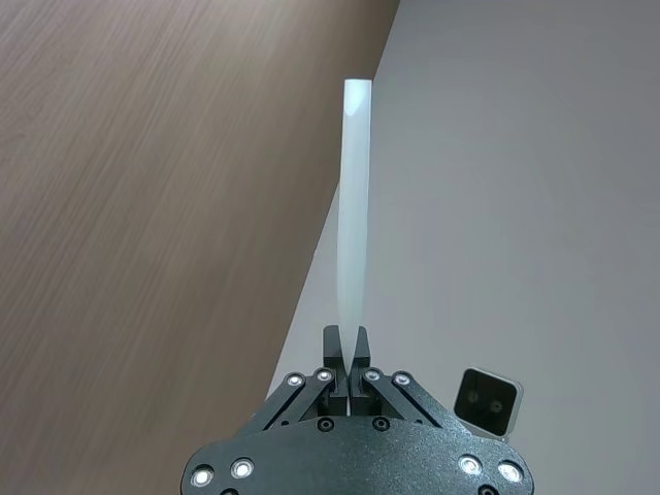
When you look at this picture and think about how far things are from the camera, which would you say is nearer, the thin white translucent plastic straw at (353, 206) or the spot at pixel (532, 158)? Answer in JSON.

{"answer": "thin white translucent plastic straw at (353, 206)"}

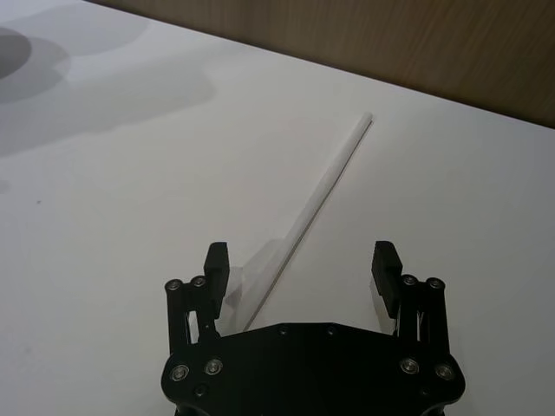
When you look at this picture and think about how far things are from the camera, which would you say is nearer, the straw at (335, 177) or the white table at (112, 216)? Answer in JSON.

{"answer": "white table"}

